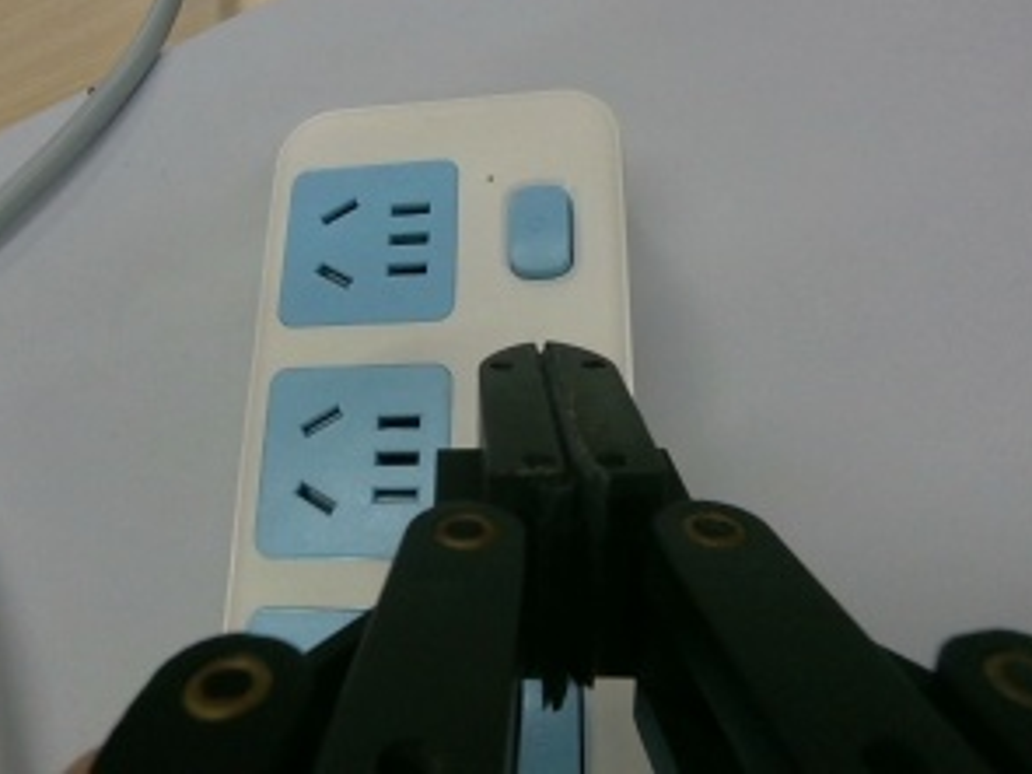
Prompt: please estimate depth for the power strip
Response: Approximately 14.2 cm

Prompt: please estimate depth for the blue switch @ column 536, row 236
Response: Approximately 13.9 cm

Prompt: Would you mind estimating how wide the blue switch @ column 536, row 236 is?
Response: Approximately 1.2 cm

